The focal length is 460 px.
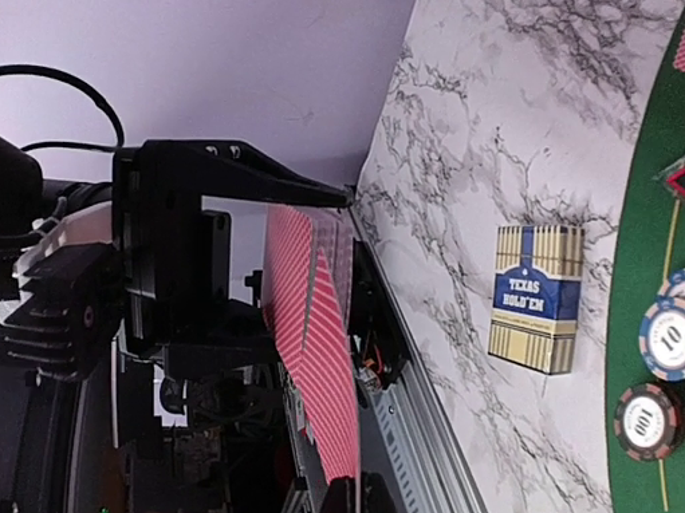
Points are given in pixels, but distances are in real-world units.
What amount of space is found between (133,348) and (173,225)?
0.212ft

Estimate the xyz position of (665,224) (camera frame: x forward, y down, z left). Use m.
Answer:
(0.196, -0.017, -0.165)

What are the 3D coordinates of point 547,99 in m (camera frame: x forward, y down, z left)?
(0.289, -0.110, -0.143)

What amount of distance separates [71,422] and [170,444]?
2.35 meters

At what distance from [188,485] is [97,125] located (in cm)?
331.4

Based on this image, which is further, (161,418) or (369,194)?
(161,418)

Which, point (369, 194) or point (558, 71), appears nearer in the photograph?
point (558, 71)

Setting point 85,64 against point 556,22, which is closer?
point 556,22

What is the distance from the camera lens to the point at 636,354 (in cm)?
20.8

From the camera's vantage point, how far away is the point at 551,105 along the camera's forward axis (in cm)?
28.5

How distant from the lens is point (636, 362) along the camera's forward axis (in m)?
0.21

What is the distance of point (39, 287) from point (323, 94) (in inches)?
21.20

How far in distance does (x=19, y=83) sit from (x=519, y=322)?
0.63 metres

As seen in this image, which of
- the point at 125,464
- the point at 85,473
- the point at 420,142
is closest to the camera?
the point at 420,142

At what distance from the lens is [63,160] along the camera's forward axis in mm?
561

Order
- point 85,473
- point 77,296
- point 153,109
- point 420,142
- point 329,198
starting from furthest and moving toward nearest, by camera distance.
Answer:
point 85,473, point 153,109, point 420,142, point 329,198, point 77,296

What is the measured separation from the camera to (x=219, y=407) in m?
3.02

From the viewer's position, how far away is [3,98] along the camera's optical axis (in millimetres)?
479

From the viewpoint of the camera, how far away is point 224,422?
2.95 m

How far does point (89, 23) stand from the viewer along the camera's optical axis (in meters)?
0.46

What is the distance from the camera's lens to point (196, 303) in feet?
0.75

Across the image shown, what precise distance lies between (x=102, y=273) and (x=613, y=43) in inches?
11.55

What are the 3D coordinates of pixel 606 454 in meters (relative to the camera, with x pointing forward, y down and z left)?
(0.218, 0.113, -0.151)
